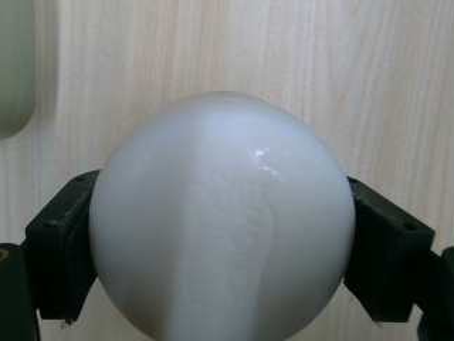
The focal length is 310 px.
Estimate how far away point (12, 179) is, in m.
0.143
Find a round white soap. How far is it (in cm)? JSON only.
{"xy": [223, 202], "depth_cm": 6.5}
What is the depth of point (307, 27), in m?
0.138
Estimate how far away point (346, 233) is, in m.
0.072
